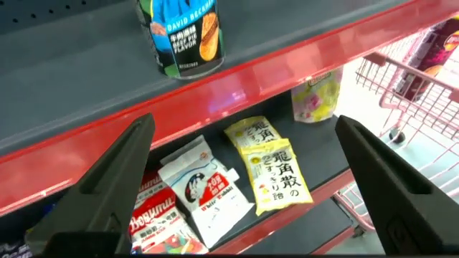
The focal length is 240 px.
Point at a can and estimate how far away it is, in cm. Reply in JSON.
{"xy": [179, 21], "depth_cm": 17.3}
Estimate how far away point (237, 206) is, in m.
0.534
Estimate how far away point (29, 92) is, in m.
0.222
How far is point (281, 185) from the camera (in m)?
0.552
